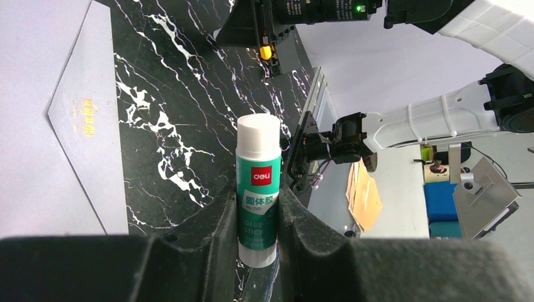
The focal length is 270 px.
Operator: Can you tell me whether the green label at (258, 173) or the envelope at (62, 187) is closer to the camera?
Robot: the green label
